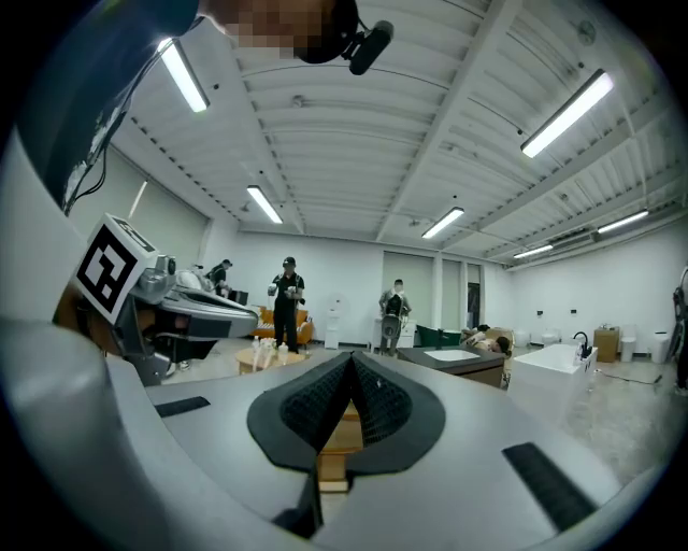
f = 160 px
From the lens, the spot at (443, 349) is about 129.7 cm away.
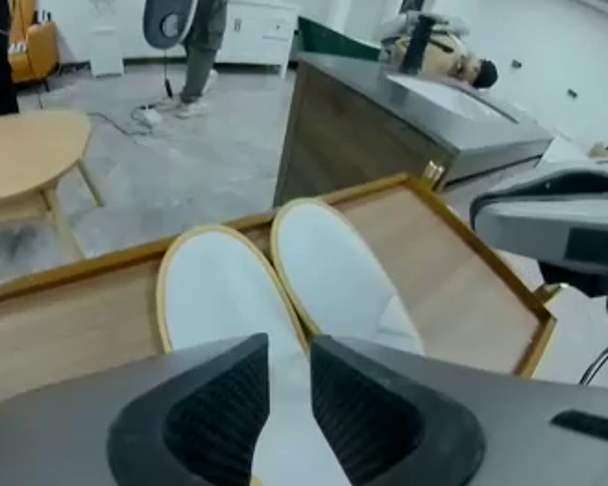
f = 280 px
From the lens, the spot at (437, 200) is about 39.0 cm away.
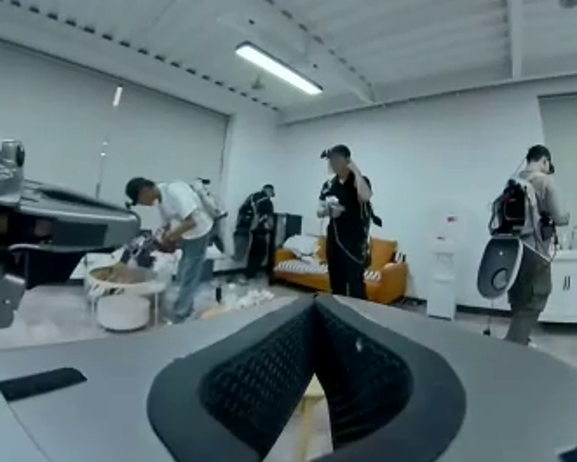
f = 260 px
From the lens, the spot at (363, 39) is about 215.6 cm away.
